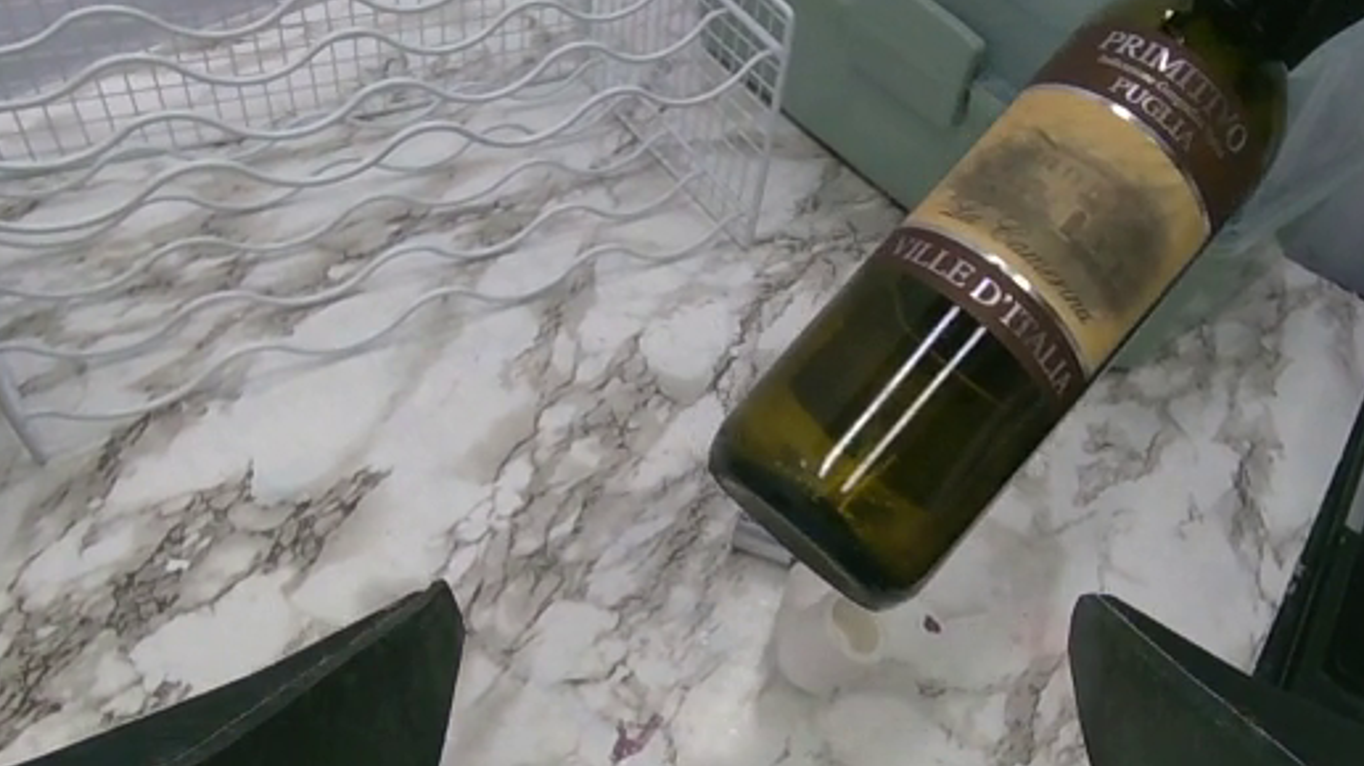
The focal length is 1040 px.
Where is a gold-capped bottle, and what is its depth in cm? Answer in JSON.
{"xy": [910, 402], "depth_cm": 27.2}
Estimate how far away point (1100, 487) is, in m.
0.560
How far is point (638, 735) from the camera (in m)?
0.415
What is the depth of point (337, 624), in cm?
41.7
